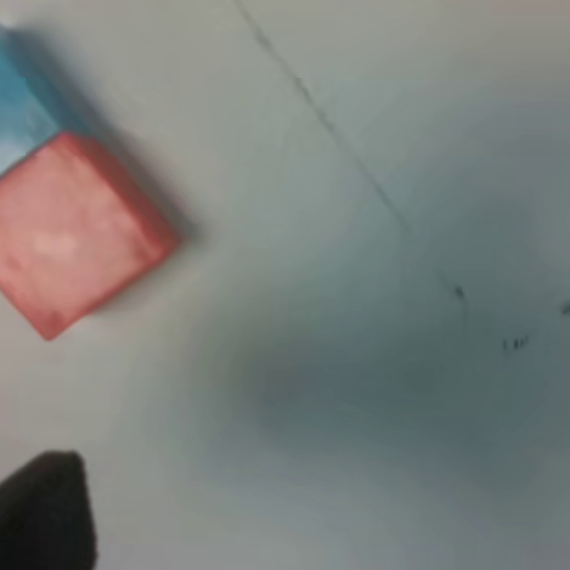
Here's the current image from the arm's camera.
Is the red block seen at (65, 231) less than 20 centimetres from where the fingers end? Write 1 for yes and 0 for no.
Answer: 1
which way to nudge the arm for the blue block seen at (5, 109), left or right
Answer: left
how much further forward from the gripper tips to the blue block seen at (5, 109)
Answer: 0.096 metres
